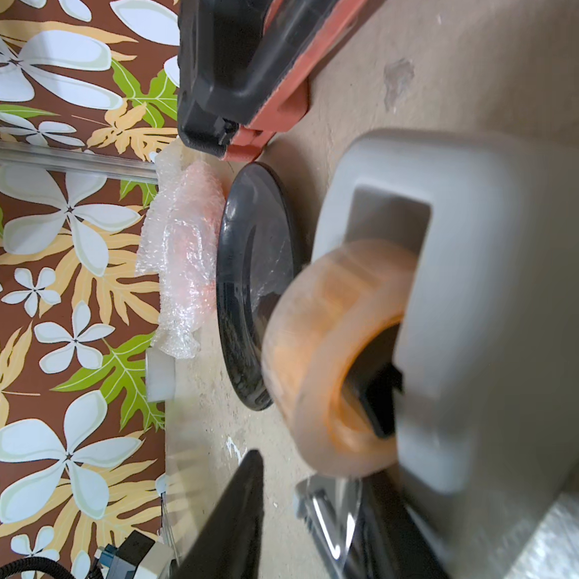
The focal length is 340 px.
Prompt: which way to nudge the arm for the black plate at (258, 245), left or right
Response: Left

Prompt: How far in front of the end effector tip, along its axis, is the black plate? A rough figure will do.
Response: 16 centimetres

